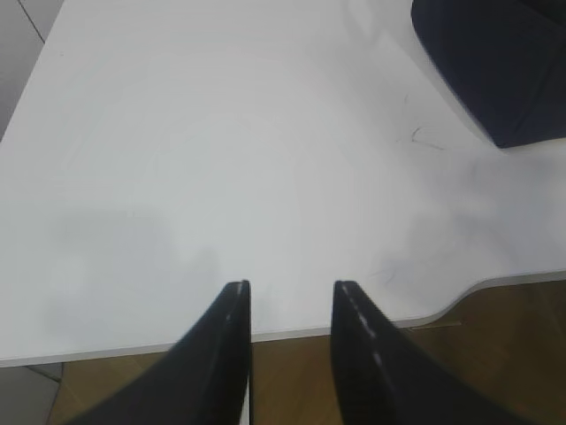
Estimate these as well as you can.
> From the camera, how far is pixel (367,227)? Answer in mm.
321 mm
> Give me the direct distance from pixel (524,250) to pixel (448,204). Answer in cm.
5.8 cm
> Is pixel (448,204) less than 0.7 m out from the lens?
yes
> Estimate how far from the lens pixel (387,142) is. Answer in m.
0.371 m
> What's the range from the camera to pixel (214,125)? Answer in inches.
15.9 in
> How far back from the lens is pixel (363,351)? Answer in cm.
8.3 cm
